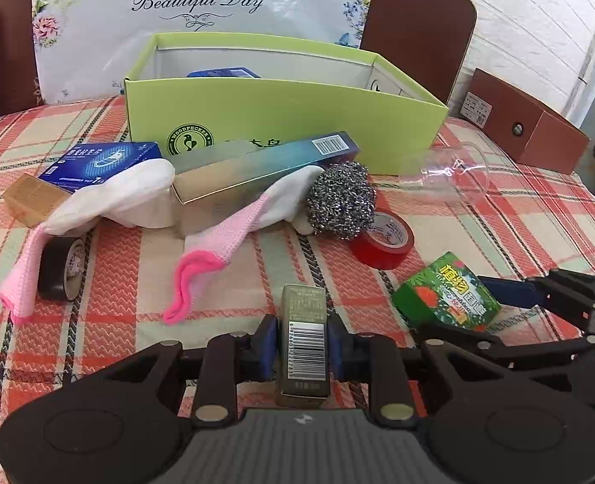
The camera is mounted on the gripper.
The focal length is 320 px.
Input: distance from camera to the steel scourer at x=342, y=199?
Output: 196 mm
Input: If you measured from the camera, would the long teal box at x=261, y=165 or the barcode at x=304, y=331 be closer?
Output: the barcode
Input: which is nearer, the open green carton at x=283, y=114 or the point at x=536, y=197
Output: the open green carton at x=283, y=114
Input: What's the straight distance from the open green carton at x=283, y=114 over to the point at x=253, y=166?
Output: 59 mm
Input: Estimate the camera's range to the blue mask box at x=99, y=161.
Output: 189 mm
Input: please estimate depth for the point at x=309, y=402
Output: 119 mm
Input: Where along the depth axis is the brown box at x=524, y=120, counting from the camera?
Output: 394 mm
